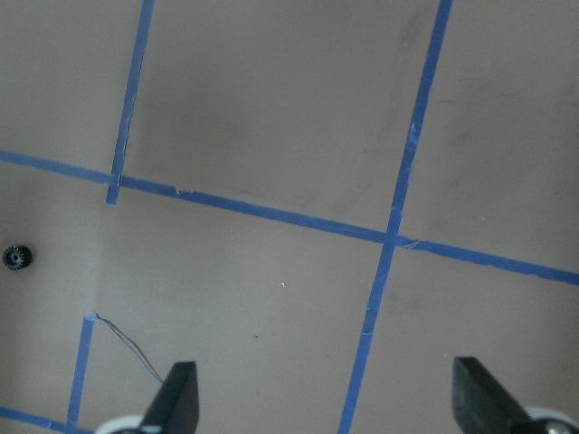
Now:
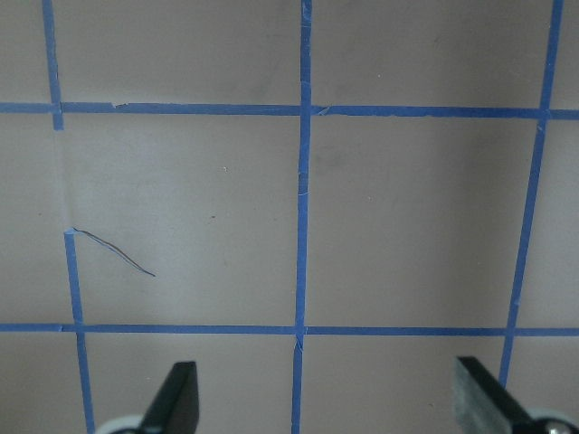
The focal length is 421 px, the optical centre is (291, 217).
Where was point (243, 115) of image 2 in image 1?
[318, 230]
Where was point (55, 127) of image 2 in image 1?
[107, 200]
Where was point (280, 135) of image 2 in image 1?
[354, 260]
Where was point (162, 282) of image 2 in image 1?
hidden
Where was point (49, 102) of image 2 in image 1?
[108, 173]
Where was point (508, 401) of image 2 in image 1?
on the gripper
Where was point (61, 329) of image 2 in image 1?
[49, 426]
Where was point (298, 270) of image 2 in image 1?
[343, 423]
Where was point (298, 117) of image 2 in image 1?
[380, 246]
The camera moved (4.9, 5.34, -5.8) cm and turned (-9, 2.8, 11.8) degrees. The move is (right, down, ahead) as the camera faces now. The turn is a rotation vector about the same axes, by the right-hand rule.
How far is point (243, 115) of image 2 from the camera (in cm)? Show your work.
Match in image 1: (318, 230)
Lens distortion: small
With the camera's turn undone = (318, 230) rotated by (9, -2.8, -11.8) degrees = (293, 160)
Parallax in x = 293 - 243 = 50 px
Pixels from centre = 293 - 291 = 2 px
Depth = (focal length × move right - pixels from centre × move ahead) / parallax = (421 × 4.9 - 2 × (-5.8)) / 50 = (2062.9 - (-11.6)) / 50 = 2074.5 / 50 = 41.5 cm
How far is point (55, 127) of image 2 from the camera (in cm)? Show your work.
Match in image 1: (107, 200)
Lens distortion: small
With the camera's turn undone = (107, 200) rotated by (9, -2.8, -11.8) degrees = (73, 174)
Parallax in y = 174 - 127 = 47 px
Pixels from centre = 174 - 217 = -43 px
Depth = (focal length × move down - pixels from centre × move ahead) / parallax = (421 × 5.34 - (-43) × (-5.8)) / 47 = (2248.14 - 249.4) / 47 = 1998.74 / 47 = 42.5 cm
